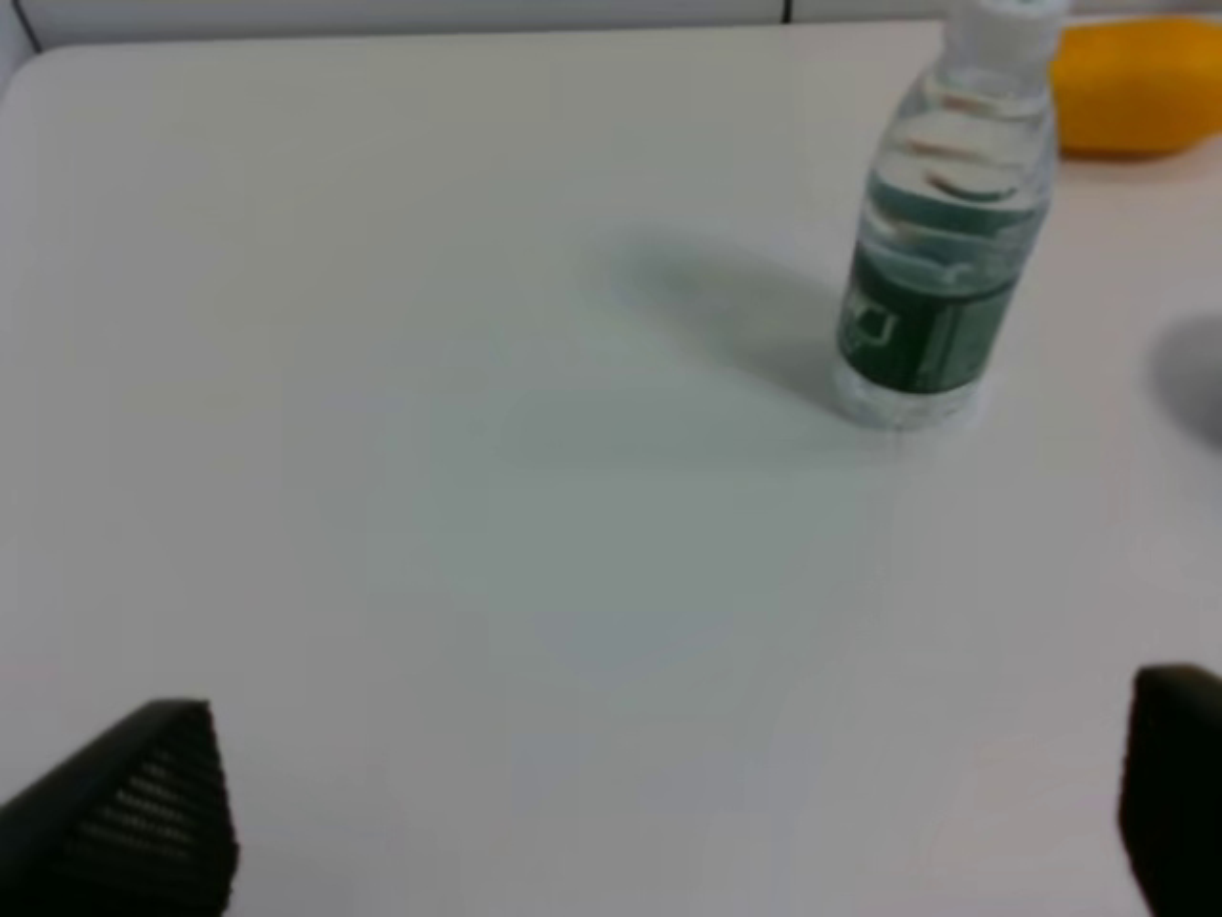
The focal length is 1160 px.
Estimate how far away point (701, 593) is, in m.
0.393
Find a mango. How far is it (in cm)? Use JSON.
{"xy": [1138, 86], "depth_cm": 50.7}
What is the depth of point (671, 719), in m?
0.363
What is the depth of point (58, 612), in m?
0.390
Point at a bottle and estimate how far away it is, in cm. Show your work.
Location: (948, 228)
Edges: (863, 192), (1041, 227)
Span in pixels = sqrt((1041 - 863)^2 + (227 - 192)^2) = 181 px
Real span: about 5.6 cm
Depth = focal length * real span / span in pixels = 1160 * 5.6 / 181 = 35.9 cm
